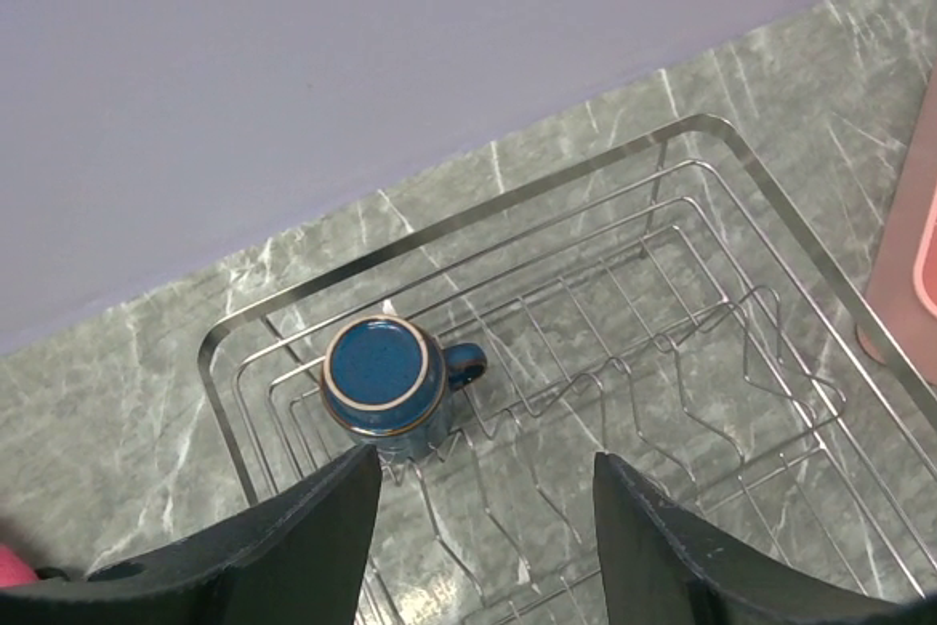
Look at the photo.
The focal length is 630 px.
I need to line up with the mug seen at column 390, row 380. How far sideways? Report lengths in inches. 2.1 in to the left or so.
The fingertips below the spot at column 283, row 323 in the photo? Yes.
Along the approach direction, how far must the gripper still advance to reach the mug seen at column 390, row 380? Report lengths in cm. 11.0 cm.
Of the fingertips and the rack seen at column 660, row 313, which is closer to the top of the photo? The rack seen at column 660, row 313 is nearer the top of the photo than the fingertips.
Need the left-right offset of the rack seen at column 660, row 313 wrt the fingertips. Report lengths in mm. It's 105 mm to the right.
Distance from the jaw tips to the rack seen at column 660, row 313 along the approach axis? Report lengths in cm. 23.2 cm forward.
